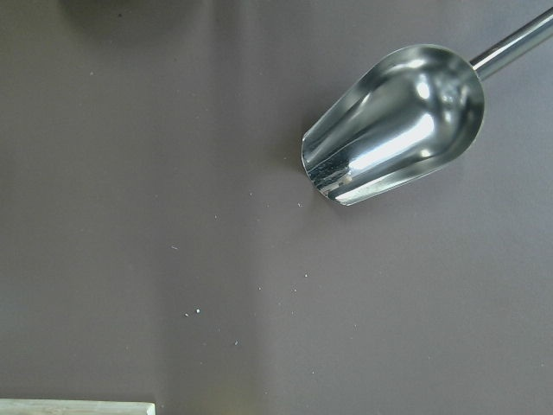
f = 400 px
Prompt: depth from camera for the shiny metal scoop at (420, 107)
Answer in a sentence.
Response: The distance from the camera to the shiny metal scoop at (420, 107) comes out to 12.6 inches.

